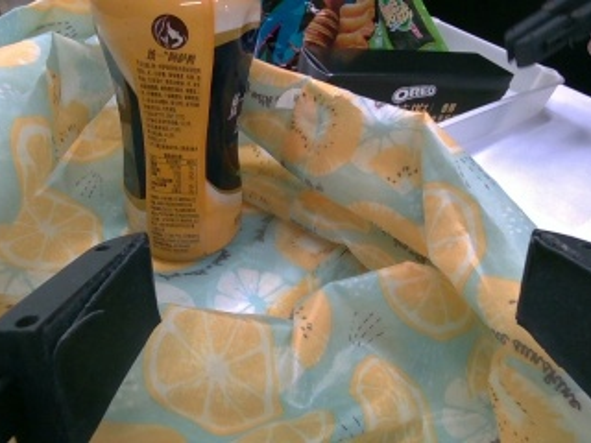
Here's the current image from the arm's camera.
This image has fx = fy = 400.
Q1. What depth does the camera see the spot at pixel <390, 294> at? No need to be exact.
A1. 17 cm

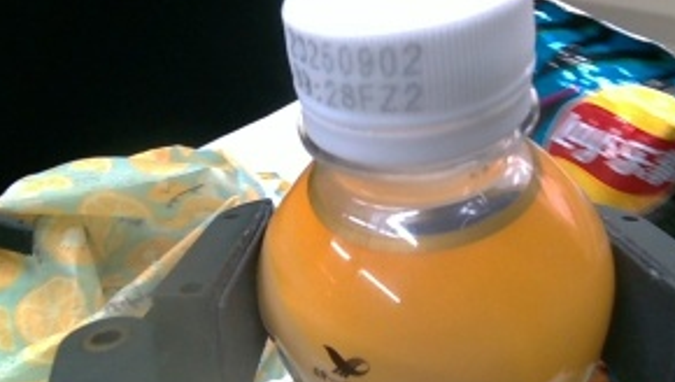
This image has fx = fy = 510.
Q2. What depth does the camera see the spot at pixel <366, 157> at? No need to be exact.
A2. 6 cm

